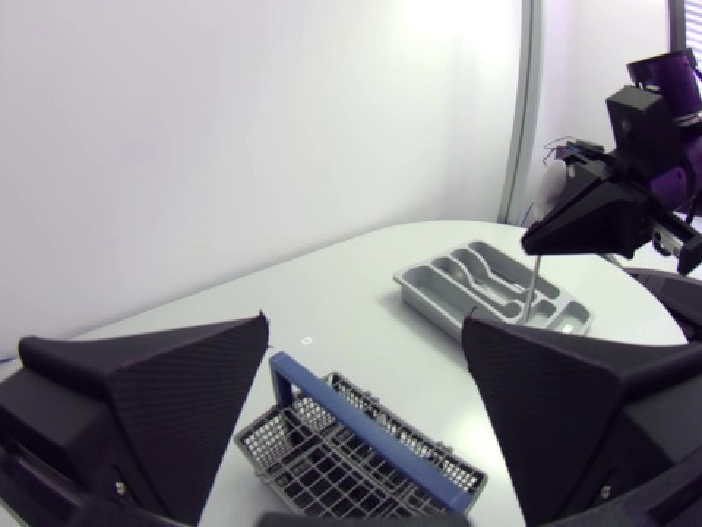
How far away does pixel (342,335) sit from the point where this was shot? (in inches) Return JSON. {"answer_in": 23.6}
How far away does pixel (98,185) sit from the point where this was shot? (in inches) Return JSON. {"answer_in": 19.0}
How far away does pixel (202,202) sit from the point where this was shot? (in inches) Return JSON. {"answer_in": 25.1}
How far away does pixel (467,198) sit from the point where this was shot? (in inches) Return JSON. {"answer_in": 47.4}
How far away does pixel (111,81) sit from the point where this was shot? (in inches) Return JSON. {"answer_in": 16.2}
